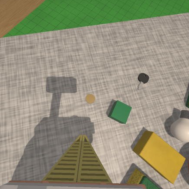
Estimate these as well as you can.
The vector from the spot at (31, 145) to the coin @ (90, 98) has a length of 0.13 m.
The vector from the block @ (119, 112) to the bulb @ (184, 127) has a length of 0.11 m.
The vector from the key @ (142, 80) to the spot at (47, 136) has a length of 0.22 m.
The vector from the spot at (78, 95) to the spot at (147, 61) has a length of 0.18 m.
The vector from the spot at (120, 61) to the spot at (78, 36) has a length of 0.12 m.
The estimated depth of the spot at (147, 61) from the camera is 0.24 m.
